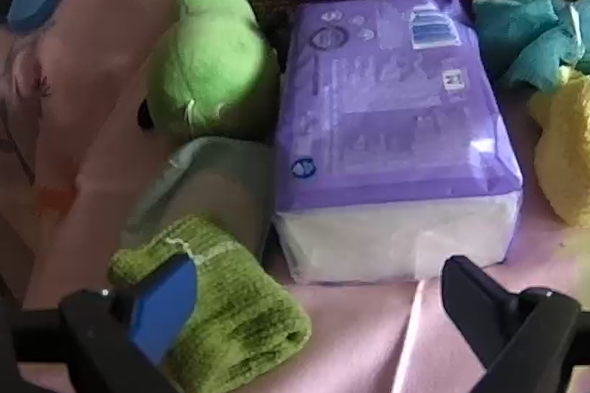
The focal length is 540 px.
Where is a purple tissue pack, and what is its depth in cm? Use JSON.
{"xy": [397, 170], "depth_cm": 20.9}
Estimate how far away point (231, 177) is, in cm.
27.1
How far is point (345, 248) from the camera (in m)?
0.221
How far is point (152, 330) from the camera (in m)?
0.107
